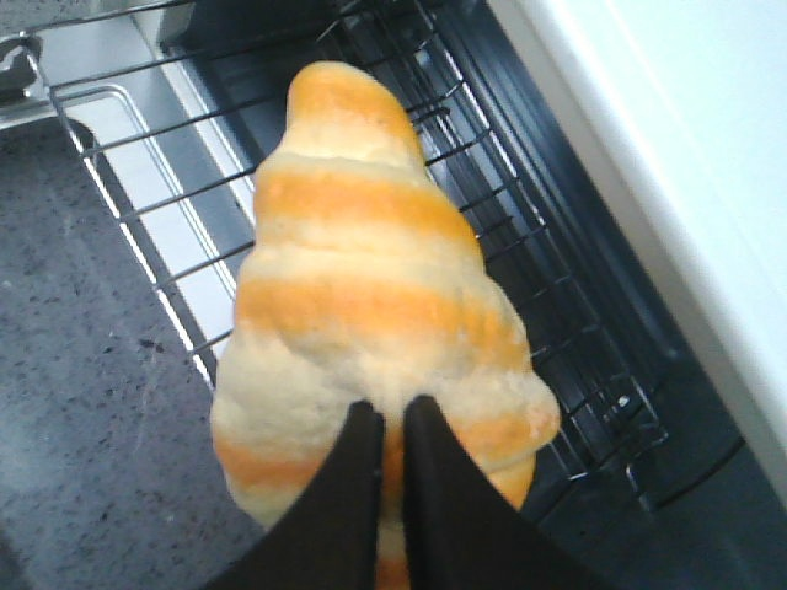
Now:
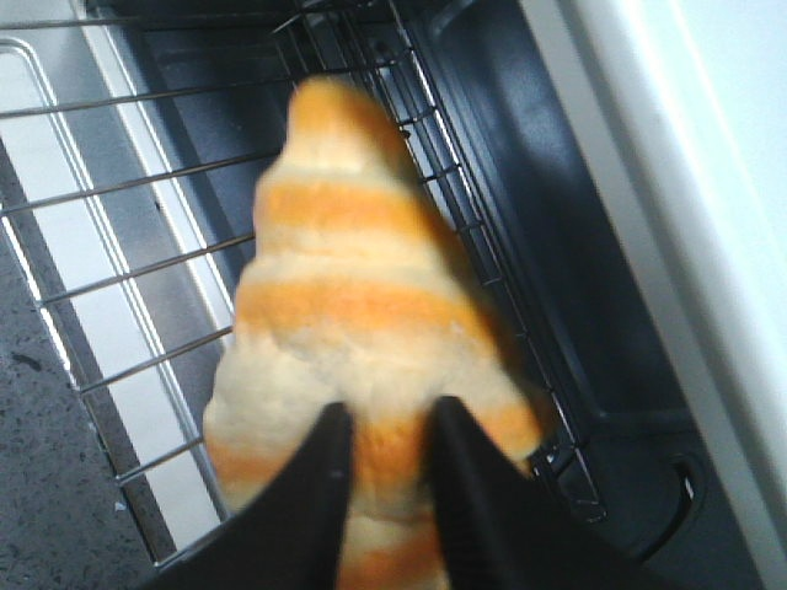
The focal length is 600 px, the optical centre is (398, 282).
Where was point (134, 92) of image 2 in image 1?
[207, 111]
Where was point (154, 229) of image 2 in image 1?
[237, 224]
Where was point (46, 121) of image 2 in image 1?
[142, 146]
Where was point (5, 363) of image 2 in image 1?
[135, 348]
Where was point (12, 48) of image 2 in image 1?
[110, 93]
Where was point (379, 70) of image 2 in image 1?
[414, 56]
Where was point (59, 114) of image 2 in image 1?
[151, 139]
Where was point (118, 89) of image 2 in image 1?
[194, 110]
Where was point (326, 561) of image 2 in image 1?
on the gripper
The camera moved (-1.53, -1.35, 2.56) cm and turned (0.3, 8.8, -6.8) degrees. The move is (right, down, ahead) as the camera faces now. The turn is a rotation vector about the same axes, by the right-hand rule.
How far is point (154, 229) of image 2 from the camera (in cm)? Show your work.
Match in image 1: (237, 224)
Lens distortion: small
With the camera's turn undone = (237, 224) rotated by (-0.3, -8.8, 6.8) degrees = (142, 199)
Parallax in y = 199 - 229 = -30 px
Pixels from centre = 199 - 282 = -83 px
Depth = (focal length · move down - pixels from centre · move ahead) / parallax = (600 · (-1.35) - (-83) · 2.56) / (-30) = (-810 - (-212.48)) / (-30) = -597.52 / (-30) = 19.9 cm
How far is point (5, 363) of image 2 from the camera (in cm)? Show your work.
Match in image 1: (135, 348)
Lens distortion: small
With the camera's turn undone = (135, 348) rotated by (-0.3, -8.8, 6.8) degrees = (9, 317)
Parallax in y = 317 - 363 = -46 px
Pixels from centre = 317 - 282 = 35 px
Depth = (focal length · move down - pixels from centre · move ahead) / parallax = (600 · (-1.35) - 35 · 2.56) / (-46) = (-810 - 89.6) / (-46) = -899.6 / (-46) = 19.6 cm
